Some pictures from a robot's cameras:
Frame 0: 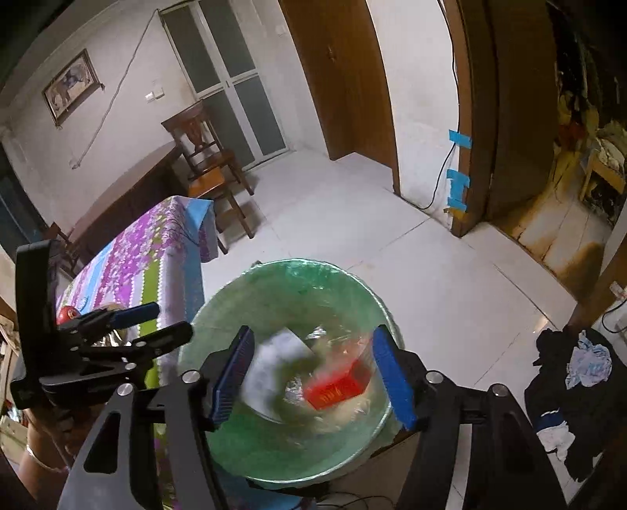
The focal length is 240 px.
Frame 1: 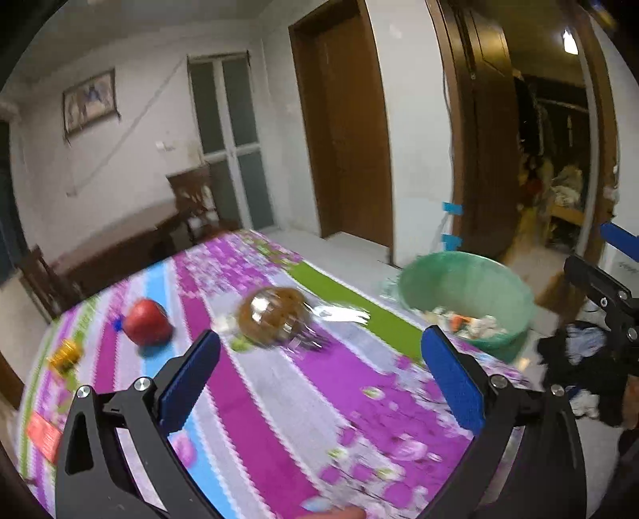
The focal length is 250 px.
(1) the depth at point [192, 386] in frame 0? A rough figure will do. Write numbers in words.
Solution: Seven centimetres.
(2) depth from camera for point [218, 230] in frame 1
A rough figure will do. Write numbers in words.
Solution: Two hundred one centimetres.
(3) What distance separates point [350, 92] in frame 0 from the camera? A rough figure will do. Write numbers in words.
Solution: One hundred fifty-two centimetres.
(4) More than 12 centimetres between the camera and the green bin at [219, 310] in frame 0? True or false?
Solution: True.
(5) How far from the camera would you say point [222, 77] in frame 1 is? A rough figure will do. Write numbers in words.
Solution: One hundred eighty-six centimetres.
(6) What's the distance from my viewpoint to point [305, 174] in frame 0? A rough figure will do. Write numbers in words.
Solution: One hundred ninety-nine centimetres.
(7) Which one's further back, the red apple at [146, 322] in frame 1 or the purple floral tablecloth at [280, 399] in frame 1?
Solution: The red apple.
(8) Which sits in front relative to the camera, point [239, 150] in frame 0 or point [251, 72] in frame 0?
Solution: Point [251, 72] in frame 0.
